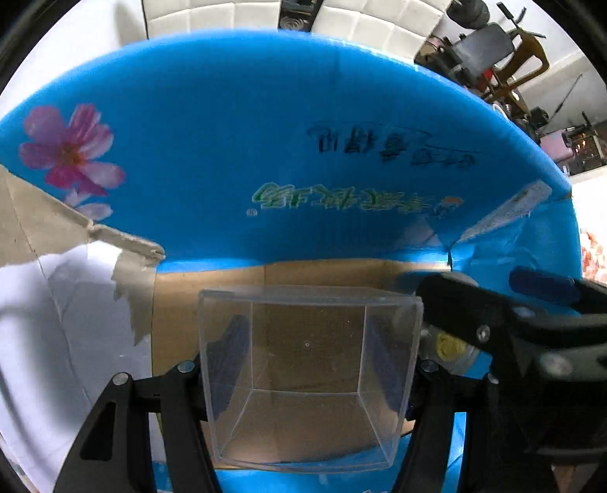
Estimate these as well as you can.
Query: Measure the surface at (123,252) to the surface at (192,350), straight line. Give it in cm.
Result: 7.5
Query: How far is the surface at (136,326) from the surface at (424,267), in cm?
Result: 20.3
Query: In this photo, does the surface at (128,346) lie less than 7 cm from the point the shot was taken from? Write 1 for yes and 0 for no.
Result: 0
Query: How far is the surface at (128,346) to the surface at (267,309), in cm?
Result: 9.2
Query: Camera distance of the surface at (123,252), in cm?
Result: 10.6
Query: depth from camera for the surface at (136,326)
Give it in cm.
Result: 11.3
